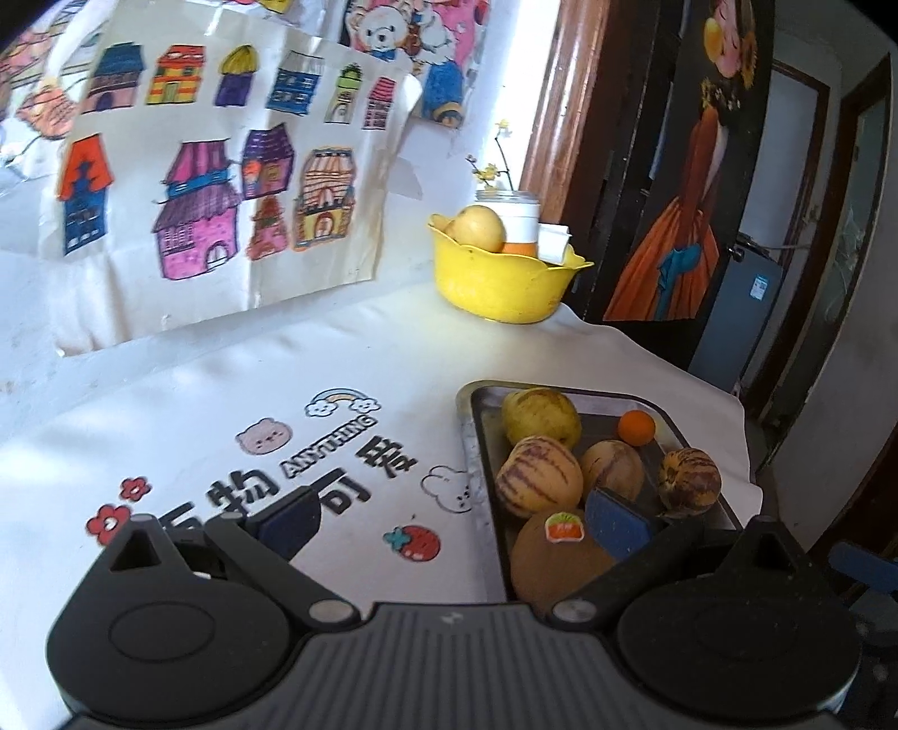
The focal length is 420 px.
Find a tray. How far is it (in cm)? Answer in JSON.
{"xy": [478, 401], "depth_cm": 34.6}
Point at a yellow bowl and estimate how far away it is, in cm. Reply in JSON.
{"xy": [503, 287], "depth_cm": 45.9}
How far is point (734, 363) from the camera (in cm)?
162.8
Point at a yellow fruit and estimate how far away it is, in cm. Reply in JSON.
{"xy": [537, 411], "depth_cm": 27.6}
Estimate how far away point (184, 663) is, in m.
0.038
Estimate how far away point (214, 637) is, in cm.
4.5
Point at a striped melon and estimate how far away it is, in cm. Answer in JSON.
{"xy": [540, 475], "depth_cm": 22.4}
